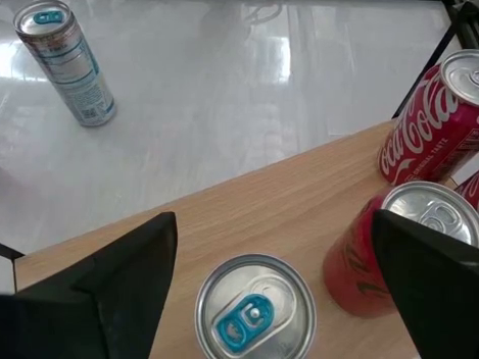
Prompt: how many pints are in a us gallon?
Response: 8 pints

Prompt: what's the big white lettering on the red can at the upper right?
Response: it says coca-cola in a flowing script.

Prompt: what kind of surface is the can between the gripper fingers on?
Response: it's on a light brown surface with a wood-look finish.

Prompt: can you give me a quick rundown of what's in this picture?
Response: it's a view past two black gripper fingers, with several drink cans around. there are red cans over on the right, a silver-topped one near the bottom between the fingers, and another standing by itself at the top left.

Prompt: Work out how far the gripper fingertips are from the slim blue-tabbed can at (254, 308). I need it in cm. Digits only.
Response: 5.1

